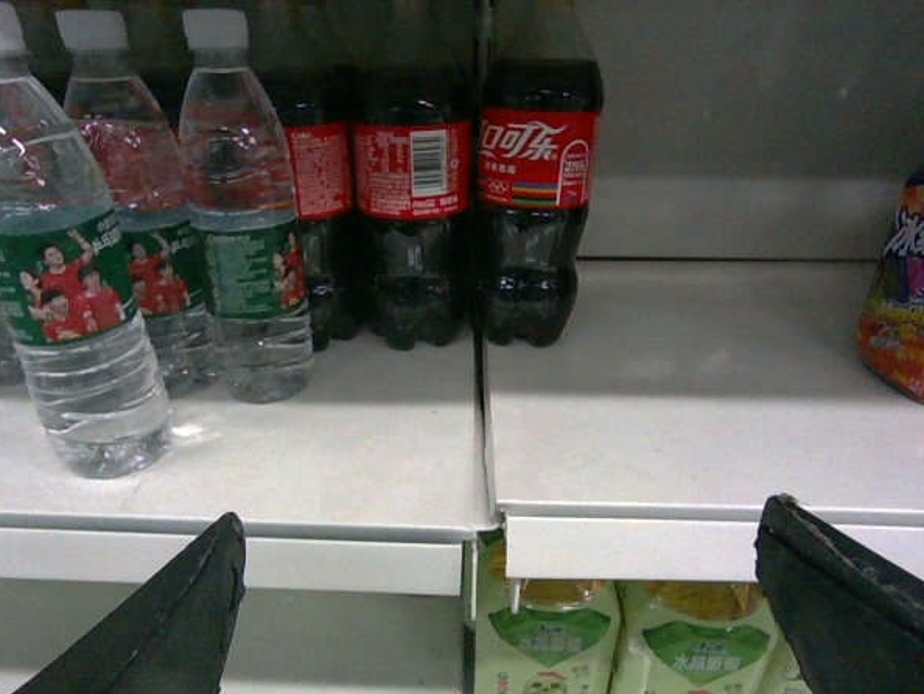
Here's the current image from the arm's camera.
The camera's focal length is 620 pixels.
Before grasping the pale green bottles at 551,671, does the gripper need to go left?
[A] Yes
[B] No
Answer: [B] No
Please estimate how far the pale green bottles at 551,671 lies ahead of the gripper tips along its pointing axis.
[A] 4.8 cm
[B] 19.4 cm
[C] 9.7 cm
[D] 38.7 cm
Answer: [B] 19.4 cm
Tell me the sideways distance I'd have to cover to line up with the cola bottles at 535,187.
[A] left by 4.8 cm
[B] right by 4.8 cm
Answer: [B] right by 4.8 cm
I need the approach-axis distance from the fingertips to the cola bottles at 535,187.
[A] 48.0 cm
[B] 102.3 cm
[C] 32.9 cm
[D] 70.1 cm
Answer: [C] 32.9 cm
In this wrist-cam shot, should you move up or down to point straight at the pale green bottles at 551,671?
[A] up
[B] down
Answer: [B] down
